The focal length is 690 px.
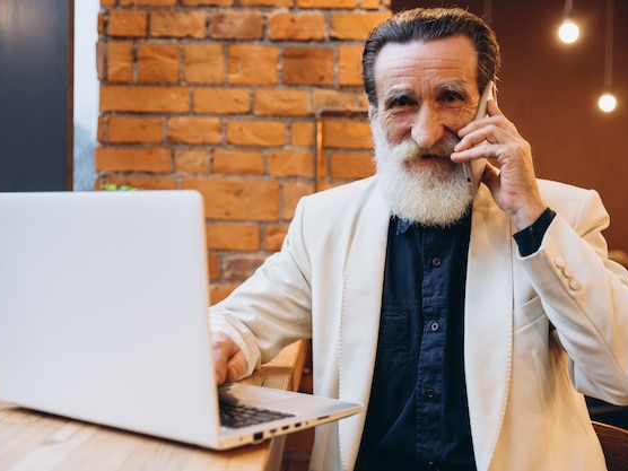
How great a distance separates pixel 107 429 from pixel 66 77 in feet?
5.03

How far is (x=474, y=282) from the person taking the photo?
1225 mm

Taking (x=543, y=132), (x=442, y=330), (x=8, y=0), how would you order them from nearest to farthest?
(x=442, y=330) < (x=8, y=0) < (x=543, y=132)

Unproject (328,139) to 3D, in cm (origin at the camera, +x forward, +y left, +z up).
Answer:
(226, -5, 31)

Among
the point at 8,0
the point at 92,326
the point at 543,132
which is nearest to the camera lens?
the point at 92,326

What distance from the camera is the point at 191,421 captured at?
2.47 feet

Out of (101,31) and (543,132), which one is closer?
(101,31)

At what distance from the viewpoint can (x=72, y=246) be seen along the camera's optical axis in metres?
0.82

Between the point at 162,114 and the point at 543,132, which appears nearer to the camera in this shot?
the point at 162,114

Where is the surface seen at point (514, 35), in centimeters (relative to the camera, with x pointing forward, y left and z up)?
(336, -97, 97)

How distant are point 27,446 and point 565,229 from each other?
827 millimetres

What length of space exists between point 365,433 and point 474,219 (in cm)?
44

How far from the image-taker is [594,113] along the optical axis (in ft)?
11.5

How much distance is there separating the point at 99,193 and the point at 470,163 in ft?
2.28

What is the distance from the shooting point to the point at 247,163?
2264 millimetres

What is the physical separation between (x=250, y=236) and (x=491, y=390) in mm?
1252

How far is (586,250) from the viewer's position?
110 cm

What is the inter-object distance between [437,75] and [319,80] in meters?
1.01

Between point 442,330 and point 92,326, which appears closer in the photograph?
point 92,326

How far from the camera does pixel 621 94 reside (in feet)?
11.7

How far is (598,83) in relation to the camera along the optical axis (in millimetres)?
3506

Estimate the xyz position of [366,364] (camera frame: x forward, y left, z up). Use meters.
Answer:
(1.24, -0.09, -0.23)

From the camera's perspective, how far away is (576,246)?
1092mm
